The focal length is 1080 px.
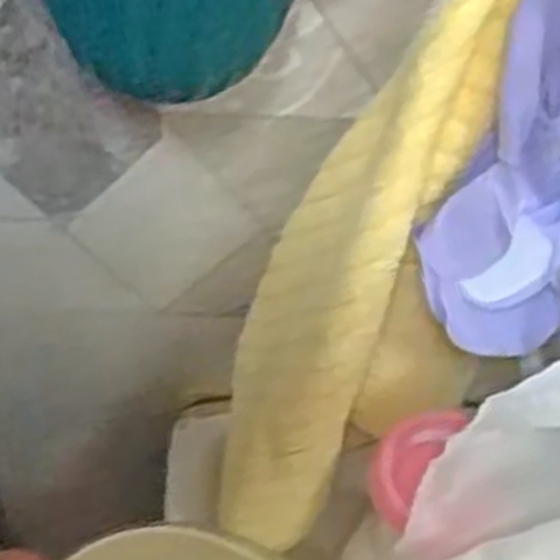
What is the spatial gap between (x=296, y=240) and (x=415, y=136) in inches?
4.35

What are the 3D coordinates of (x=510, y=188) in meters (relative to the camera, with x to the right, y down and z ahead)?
(0.087, -0.035, 0.413)

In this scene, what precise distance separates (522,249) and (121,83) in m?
0.170

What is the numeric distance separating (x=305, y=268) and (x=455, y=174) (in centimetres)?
8.6

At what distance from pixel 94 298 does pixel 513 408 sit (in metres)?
0.235

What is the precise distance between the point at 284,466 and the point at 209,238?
11.4 centimetres

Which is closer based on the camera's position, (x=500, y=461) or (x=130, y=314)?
(x=500, y=461)

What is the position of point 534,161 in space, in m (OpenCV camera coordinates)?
(0.096, -0.045, 0.413)

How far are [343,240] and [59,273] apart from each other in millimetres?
177

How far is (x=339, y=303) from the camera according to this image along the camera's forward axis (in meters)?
0.438

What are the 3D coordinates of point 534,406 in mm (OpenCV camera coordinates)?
(99, 49, 424)

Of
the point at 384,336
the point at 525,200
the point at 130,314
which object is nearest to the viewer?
the point at 525,200

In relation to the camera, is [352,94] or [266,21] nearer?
[266,21]

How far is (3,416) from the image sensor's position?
0.645 meters

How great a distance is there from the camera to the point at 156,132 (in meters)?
0.459

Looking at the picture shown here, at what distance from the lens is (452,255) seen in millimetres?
433

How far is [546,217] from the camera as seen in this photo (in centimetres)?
43.0

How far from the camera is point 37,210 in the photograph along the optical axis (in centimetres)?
50.0

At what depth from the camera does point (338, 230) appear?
44.3 centimetres

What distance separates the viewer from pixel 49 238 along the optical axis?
1.702ft

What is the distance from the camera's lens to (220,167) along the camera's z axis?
478mm

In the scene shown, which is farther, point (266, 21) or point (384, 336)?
point (384, 336)

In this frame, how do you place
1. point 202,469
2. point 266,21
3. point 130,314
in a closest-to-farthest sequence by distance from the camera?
point 266,21
point 130,314
point 202,469
